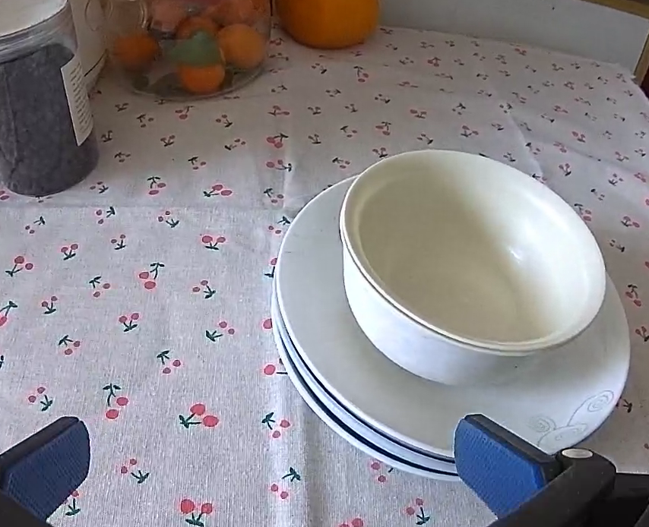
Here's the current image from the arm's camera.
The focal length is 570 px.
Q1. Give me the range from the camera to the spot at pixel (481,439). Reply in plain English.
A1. Approximately 0.12 m.

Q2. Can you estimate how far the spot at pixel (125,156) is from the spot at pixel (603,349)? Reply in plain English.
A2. Just about 0.32 m.

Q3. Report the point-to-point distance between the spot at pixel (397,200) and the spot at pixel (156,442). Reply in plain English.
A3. ~0.15 m

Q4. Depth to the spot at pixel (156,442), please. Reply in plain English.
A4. It's roughly 0.24 m from the lens.

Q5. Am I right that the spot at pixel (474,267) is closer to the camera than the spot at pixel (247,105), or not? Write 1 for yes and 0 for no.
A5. 1

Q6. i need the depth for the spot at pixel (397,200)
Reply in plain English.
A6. I'd say 0.25 m.

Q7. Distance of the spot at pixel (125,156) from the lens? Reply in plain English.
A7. The spot at pixel (125,156) sits about 0.37 m away.

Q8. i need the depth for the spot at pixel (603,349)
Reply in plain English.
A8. Close to 0.25 m.

